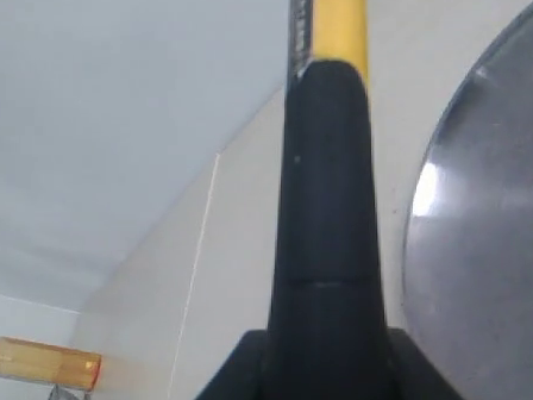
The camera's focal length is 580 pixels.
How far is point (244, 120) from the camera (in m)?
0.71
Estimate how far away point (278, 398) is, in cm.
8.2
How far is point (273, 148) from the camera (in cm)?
60.8
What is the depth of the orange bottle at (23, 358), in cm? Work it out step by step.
Actual size ≈ 8.4 cm
Opposite edges: (20, 380), (27, 340)
Size in pixels = √((27 - 20)² + (380 - 340)²) = 41 px
Distance = focal length × actual size / size in pixels = 580 × 8.4 / 41 = 118.8 cm
